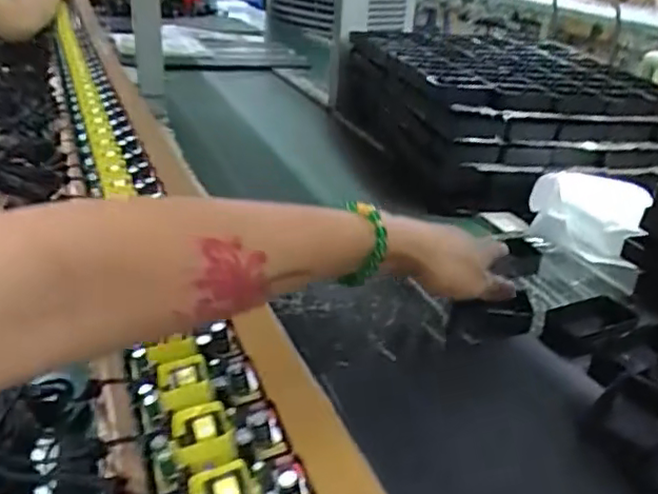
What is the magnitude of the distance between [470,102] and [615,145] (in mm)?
204

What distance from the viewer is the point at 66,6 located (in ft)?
5.104

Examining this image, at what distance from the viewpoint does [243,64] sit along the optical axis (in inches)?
60.54

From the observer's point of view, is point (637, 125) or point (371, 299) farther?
point (637, 125)

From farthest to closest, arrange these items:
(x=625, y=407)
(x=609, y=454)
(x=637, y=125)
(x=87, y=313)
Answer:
(x=637, y=125) > (x=625, y=407) > (x=609, y=454) > (x=87, y=313)

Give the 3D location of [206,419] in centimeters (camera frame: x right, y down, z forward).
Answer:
(-6.2, 8.8, 32.0)

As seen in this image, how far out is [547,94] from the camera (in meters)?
0.741

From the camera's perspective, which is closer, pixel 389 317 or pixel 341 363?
pixel 341 363

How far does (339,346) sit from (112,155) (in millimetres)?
318

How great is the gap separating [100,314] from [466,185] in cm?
58.4

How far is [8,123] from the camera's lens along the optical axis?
932 mm

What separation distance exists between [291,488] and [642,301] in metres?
0.455

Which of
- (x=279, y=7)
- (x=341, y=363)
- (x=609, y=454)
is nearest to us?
(x=609, y=454)

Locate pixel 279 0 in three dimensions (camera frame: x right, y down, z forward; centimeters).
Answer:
(-19.3, -97.1, 247.3)

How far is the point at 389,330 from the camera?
542 millimetres

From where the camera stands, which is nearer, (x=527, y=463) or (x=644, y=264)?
(x=527, y=463)

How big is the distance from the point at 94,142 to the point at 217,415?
46.2cm

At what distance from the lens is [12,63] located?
1.304m

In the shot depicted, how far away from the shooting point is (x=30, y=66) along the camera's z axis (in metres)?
1.271

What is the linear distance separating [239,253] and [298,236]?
0.192ft

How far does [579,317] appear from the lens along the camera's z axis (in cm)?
52.9

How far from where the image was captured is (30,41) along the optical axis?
4.147 feet

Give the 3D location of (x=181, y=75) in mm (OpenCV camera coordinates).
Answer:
(-327, -382, 1405)
